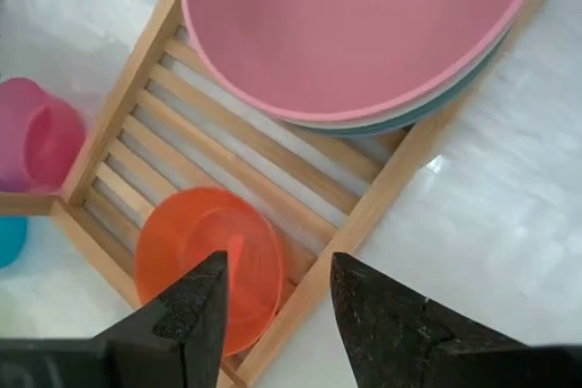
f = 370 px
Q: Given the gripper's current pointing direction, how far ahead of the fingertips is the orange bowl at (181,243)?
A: roughly 18.2 cm
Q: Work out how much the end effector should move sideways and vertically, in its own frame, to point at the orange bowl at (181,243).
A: 6.6 cm to the left / 8.3 cm down
